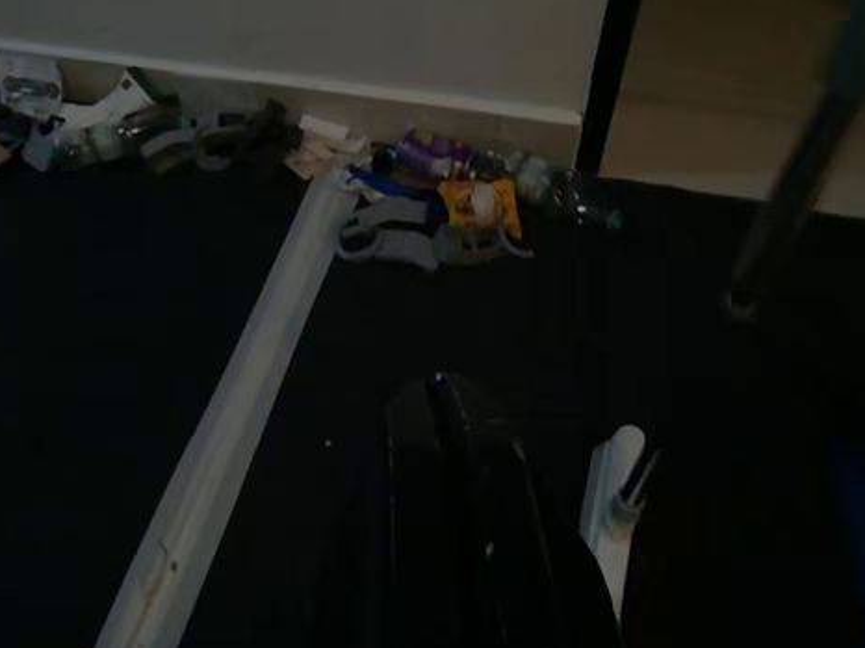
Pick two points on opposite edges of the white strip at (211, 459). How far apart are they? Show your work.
True span ≈ 4.6 cm
Opposite edges: (186, 449), (244, 474)
Span in the image = √((244 - 186)² + (474 - 449)²) = 63 px
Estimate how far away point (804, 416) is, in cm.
52.2
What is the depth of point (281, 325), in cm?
59.0
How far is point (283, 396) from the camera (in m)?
0.56
